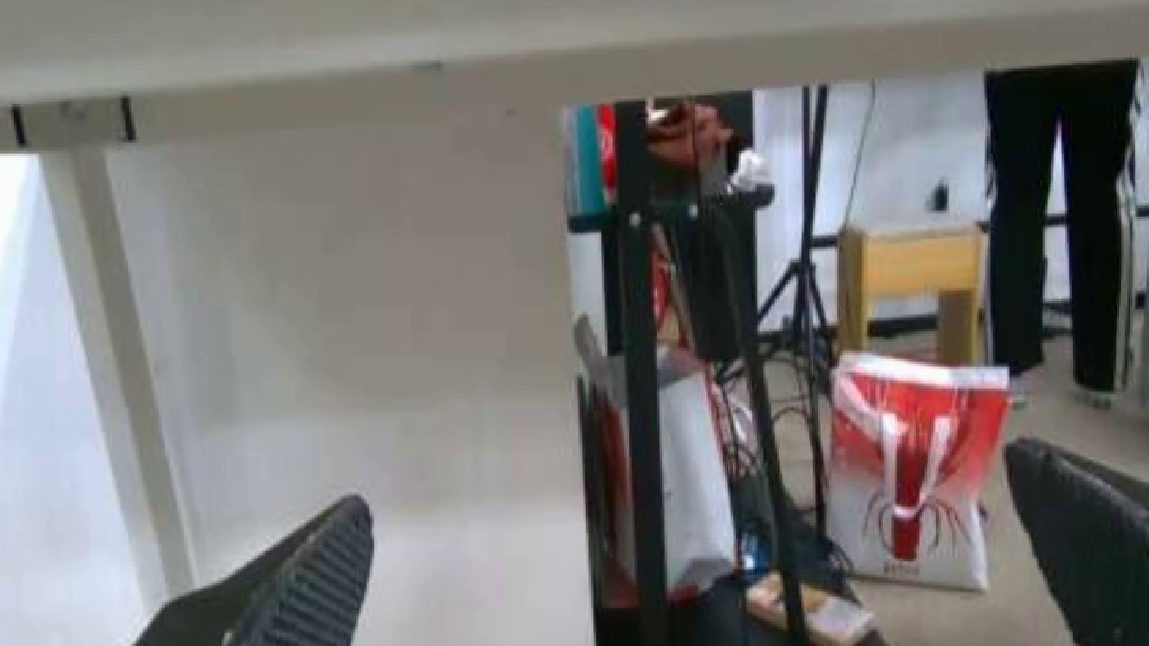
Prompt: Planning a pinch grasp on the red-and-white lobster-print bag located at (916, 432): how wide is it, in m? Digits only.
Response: 0.26

